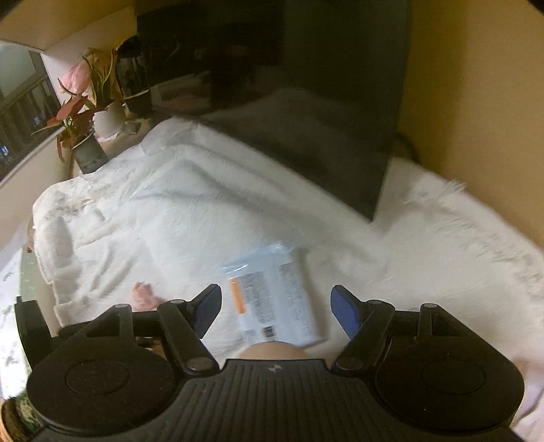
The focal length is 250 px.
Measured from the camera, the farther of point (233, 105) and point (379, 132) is point (233, 105).
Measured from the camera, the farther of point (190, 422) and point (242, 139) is point (242, 139).
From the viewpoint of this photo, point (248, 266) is 0.300 m away.
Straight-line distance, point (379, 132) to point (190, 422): 0.231 m.
